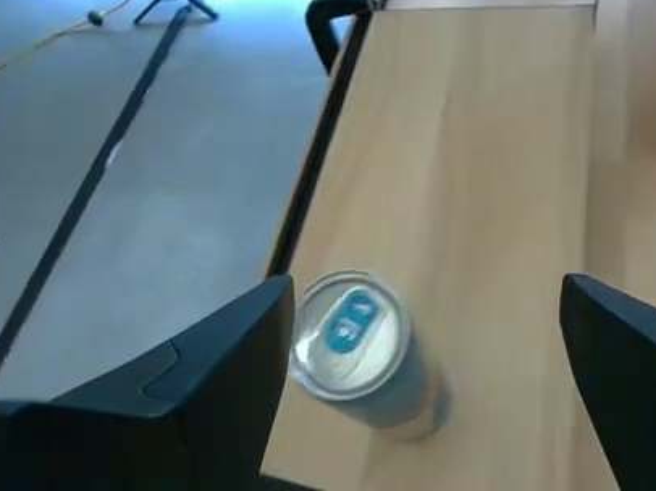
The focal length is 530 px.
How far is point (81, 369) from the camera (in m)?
1.356
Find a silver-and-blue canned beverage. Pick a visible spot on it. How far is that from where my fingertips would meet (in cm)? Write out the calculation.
Where the fingertips would meet: at (421, 297), depth ≈ 11.0 cm
Silver-and-blue canned beverage: at (362, 367), depth ≈ 19.0 cm
Ahead = object depth - fingertip depth = 19.0 - 11.0 = 8.0 cm
Right of the fingertips ≈ -1.4 cm
Down from the fingertips ≈ 4.0 cm
Distance = sqrt(ahead^2 + right^2 + down^2) = sqrt(8.0^2 + (-1.4)^2 + 4.0^2) = 9.1 cm
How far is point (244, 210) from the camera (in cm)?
151.7
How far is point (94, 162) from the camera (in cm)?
176.9
